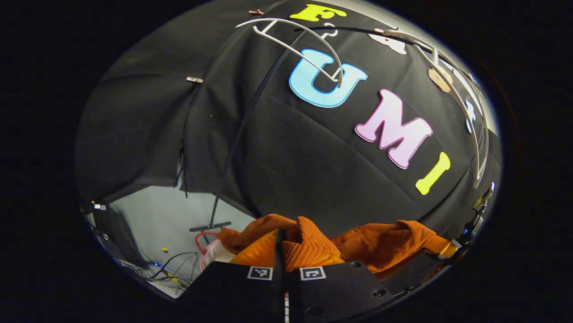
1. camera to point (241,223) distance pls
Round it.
The camera's distance to point (241,223) comes out to 35 in.
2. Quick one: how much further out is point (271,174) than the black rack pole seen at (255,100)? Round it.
Subtracting the depth of the black rack pole seen at (255,100) from that of point (271,174) gives 15 in.
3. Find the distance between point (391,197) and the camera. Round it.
Point (391,197) appears at a camera distance of 23 in.
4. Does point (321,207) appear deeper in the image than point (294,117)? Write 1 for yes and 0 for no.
1
